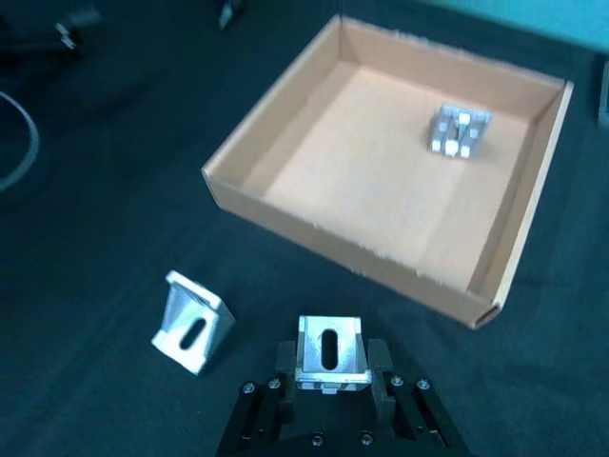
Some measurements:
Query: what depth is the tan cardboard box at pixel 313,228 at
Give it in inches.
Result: 9.2 inches or so.
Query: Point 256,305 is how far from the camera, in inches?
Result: Looks like 9.7 inches.
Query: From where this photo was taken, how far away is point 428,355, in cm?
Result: The depth is 22.6 centimetres.
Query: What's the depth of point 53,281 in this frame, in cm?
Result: 25.8 centimetres.
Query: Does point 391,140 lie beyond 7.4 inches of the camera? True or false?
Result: True.
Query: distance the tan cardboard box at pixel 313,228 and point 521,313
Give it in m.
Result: Looks like 0.144 metres.
